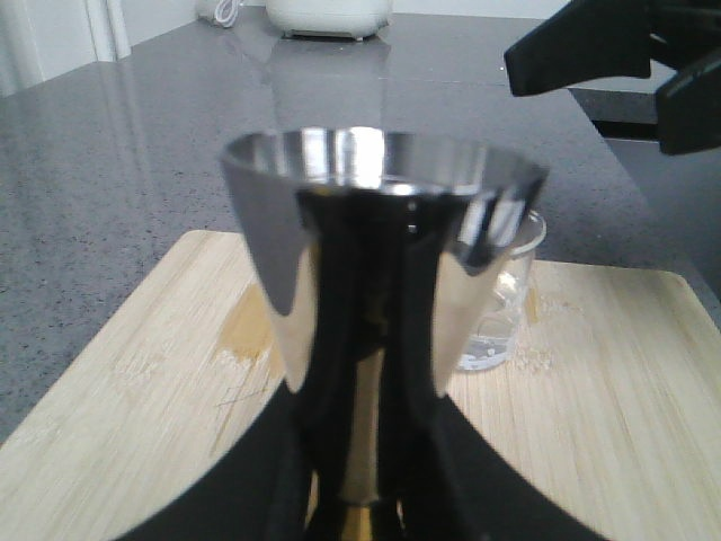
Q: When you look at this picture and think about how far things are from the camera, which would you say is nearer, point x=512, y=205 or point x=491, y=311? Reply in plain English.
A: Between point x=512, y=205 and point x=491, y=311, the one closer to the camera is point x=512, y=205.
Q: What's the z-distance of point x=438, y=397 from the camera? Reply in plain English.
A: Point x=438, y=397 sits 3.2 inches from the camera.
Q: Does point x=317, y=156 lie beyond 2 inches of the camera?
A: Yes.
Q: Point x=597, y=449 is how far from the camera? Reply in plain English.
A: Point x=597, y=449 has a depth from the camera of 7.8 inches.
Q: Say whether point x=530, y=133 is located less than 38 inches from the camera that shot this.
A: Yes.
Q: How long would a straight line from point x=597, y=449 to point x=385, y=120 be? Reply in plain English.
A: From point x=597, y=449 to point x=385, y=120 it is 17.1 inches.
